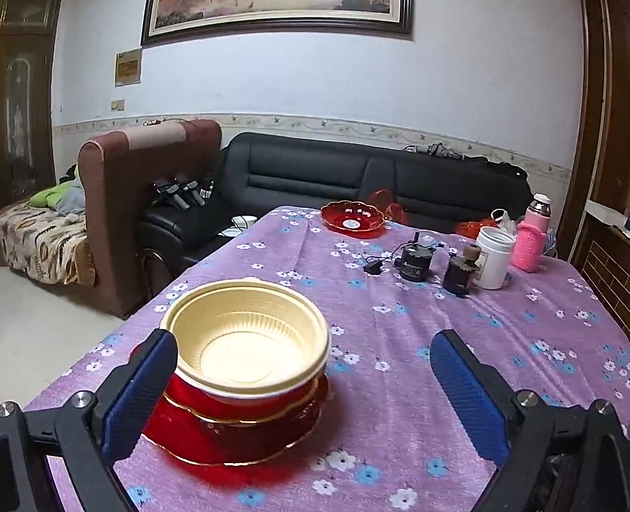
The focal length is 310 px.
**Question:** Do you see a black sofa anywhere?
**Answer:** yes

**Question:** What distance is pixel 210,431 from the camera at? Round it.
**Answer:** 0.21 metres

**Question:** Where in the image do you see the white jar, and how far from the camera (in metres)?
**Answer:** 495,257, 0.54 metres

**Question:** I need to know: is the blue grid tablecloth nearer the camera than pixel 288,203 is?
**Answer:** not in view

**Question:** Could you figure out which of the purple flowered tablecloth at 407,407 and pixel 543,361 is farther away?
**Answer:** pixel 543,361

